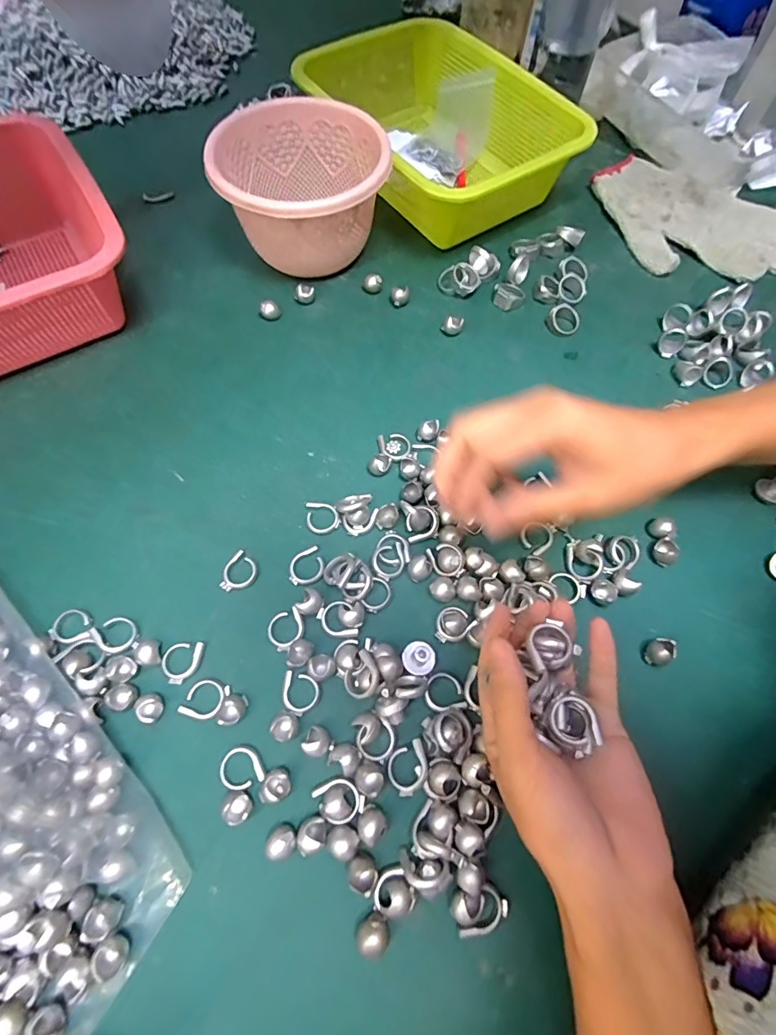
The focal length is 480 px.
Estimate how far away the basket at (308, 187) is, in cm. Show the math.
Edge pixels: (203, 167), (391, 167)
Actual size ≈ 16.8 cm
Apparent size = 391 - 203 = 188 px
Depth = focal length × actual size / apparent size = 480 × 16.8 / 188 = 42.9 cm
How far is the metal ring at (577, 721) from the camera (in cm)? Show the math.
Edge pixels: (559, 694), (586, 756)
Actual size ≈ 3.3 cm
Apparent size = √((586 - 559)² + (756 - 694)²) = 68 px
Depth = focal length × actual size / apparent size = 480 × 3.3 / 68 = 23.3 cm
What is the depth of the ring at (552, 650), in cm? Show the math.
Edge pixels: (549, 619), (549, 673)
Actual size ≈ 2.9 cm
Apparent size = 673 - 619 = 54 px
Depth = focal length × actual size / apparent size = 480 × 2.9 / 54 = 25.8 cm
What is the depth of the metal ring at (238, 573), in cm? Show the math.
Edge pixels: (253, 559), (223, 590)
Actual size ≈ 2.9 cm
Apparent size = √((253 - 223)² + (590 - 559)²) = 43 px
Depth = focal length × actual size / apparent size = 480 × 2.9 / 43 = 32.4 cm
